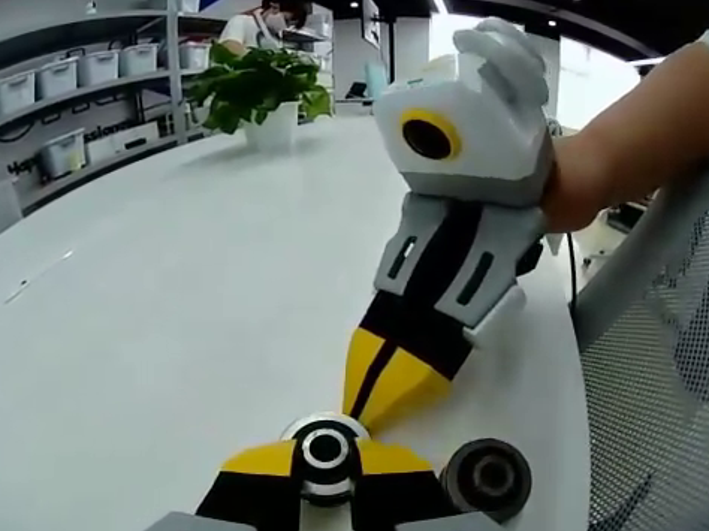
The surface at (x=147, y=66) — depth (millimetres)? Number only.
1532

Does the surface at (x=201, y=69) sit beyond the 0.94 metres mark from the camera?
Yes

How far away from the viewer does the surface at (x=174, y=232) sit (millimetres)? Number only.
343

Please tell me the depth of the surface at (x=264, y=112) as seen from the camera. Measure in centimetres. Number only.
66.8

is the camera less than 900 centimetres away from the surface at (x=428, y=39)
Yes

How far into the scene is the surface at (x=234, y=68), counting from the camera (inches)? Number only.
24.9

